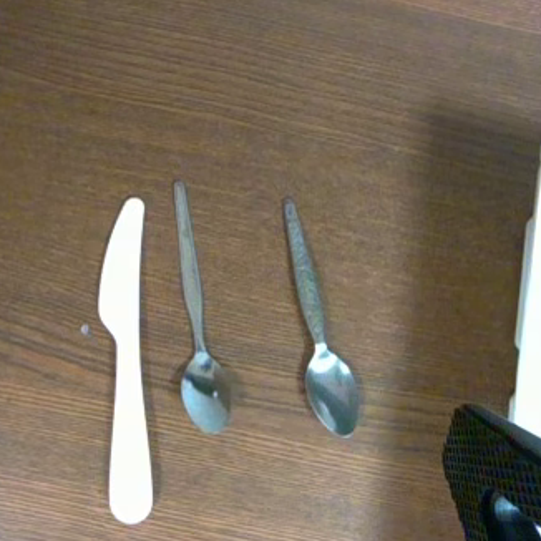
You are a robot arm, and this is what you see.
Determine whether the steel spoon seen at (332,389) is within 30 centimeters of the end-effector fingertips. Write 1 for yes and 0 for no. 1
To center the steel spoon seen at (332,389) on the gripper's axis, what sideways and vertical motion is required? 7.6 centimeters right and 12.9 centimeters down
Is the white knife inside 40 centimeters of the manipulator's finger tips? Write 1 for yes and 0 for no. 1
